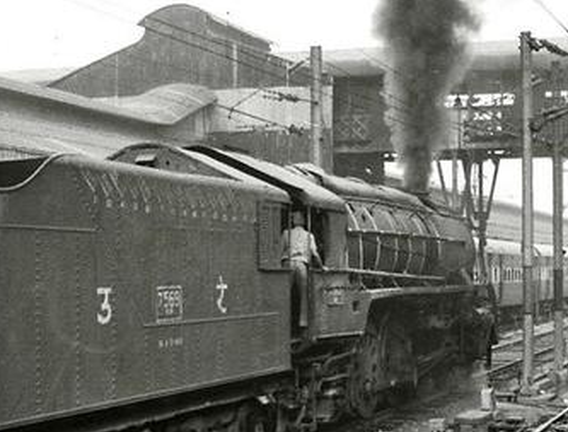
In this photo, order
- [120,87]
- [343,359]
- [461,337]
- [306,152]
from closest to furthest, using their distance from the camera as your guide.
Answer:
[343,359] → [461,337] → [306,152] → [120,87]

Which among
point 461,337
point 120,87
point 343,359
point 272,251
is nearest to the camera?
point 272,251

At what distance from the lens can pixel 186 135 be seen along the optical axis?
2743cm

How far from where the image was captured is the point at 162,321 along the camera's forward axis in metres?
8.07

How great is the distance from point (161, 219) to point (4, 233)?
1.95m

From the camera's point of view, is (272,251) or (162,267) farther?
(272,251)

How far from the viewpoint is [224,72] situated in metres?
35.8

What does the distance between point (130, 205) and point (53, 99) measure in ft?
42.1

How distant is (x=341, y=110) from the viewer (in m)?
32.3

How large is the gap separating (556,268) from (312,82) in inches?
229

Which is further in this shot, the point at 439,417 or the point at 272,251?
the point at 439,417

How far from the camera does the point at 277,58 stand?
35.9 m

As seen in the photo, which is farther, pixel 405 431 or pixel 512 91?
pixel 512 91

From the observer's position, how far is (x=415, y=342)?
49.9 ft

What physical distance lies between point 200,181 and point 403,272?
635cm

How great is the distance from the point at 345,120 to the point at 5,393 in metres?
26.3

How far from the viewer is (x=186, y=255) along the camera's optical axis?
8484 millimetres

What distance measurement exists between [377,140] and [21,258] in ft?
84.2

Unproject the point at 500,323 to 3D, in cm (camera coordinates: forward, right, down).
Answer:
(3130, 651, 323)

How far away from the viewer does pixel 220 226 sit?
29.9 feet

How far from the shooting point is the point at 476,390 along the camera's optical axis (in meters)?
17.6

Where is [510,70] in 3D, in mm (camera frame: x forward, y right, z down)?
(34375, 7430, -4743)

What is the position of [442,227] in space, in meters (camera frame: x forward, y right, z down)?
(16.93, 2.57, 0.19)
